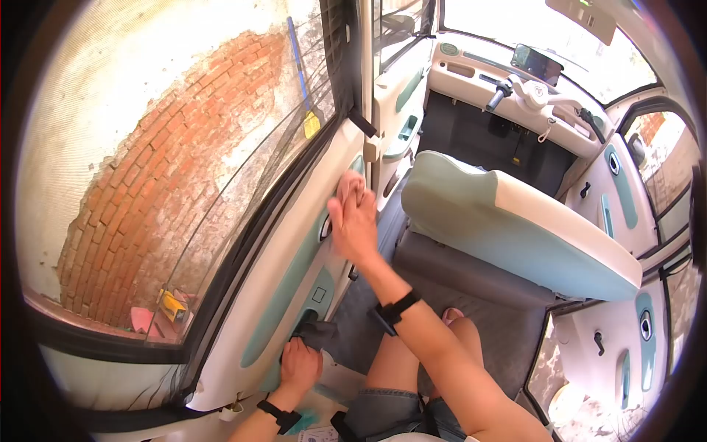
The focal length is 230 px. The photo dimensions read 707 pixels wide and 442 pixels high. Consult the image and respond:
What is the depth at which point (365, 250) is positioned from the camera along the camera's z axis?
0.384m

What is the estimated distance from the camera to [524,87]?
64.5 centimetres

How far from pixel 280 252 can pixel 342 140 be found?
8.71 inches

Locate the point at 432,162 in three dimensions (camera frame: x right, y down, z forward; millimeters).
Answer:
(124, -97, 377)

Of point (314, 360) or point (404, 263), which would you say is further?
point (404, 263)

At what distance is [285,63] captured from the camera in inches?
46.78

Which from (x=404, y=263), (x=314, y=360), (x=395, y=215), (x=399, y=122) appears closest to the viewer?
(x=314, y=360)

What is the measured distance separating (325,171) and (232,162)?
1167 mm

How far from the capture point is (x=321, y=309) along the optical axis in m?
0.465

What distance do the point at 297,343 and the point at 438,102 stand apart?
1.268 m

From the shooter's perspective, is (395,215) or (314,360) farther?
(395,215)

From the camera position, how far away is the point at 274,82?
3.982ft

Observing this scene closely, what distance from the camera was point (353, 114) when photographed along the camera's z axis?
0.393 m

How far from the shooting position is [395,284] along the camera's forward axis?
13.98 inches

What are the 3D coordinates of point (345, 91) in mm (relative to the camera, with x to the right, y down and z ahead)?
(-26, -214, 344)

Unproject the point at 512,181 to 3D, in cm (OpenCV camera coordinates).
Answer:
(22.7, -5.4, 28.2)

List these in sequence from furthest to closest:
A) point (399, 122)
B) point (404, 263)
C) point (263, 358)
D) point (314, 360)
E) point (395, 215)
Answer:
point (395, 215) → point (404, 263) → point (399, 122) → point (314, 360) → point (263, 358)

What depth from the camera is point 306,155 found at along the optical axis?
1.151 ft

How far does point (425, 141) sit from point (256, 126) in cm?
105.0

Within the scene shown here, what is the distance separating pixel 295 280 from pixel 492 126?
56.99 inches

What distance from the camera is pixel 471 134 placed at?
121.8 centimetres

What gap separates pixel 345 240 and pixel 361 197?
9.0 centimetres
